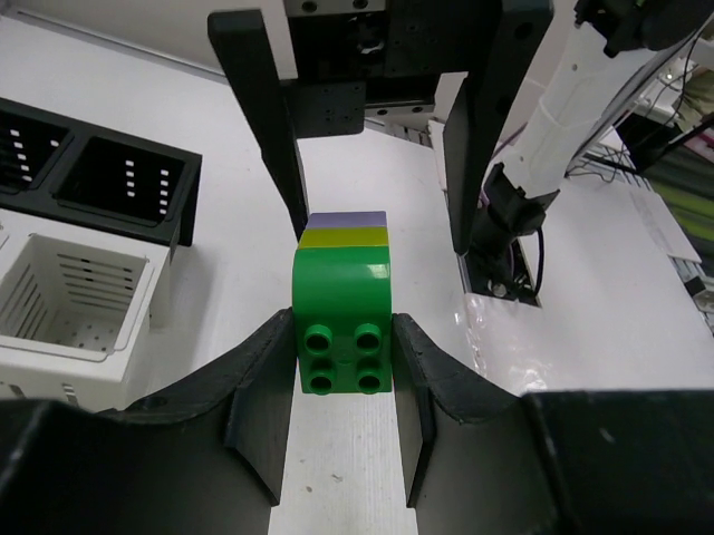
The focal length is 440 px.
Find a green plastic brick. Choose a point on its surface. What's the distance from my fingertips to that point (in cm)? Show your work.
Where the fingertips would meet: pixel (343, 321), depth ≈ 14.9 cm
Green plastic brick: pixel (340, 283), depth ≈ 13.9 cm
Ahead = object depth − fingertip depth = 13.9 − 14.9 = -1.0 cm
Right of the fingertips ≈ 0.0 cm
Down from the fingertips ≈ -1.3 cm
Straight-line distance = √(ahead² + right² + down²) = √((-1.0)² + 0.0² + (-1.3)²) = 1.6 cm
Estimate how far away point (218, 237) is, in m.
0.505
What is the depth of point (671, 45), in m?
0.356
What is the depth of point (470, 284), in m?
0.608
